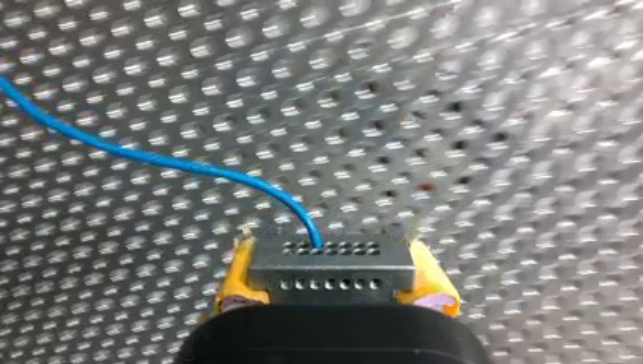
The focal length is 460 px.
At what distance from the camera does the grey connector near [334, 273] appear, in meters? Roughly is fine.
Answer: The camera is 0.11 m from the grey connector near [334, 273].
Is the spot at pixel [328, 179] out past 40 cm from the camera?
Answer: no
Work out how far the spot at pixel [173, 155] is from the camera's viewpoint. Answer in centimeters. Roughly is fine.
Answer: The camera is 26 cm from the spot at pixel [173, 155].
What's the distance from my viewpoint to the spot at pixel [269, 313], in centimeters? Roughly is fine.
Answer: It's 8 cm away.
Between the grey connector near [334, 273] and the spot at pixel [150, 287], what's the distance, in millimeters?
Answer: That's roughly 227 mm.
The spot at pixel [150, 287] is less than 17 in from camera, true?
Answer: yes
